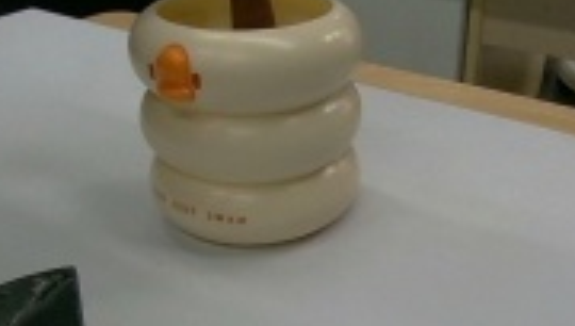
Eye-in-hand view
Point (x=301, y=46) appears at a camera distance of 288 millimeters.
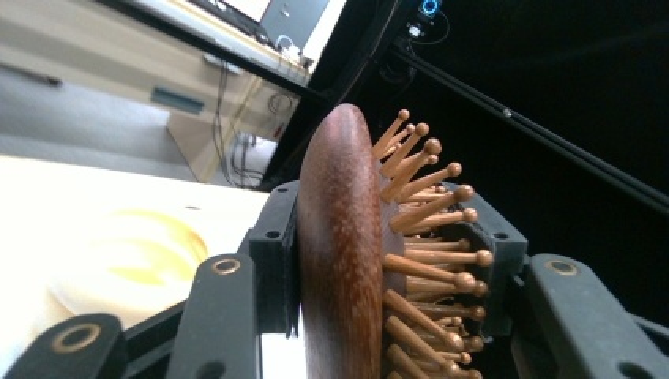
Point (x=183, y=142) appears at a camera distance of 1843 millimeters.
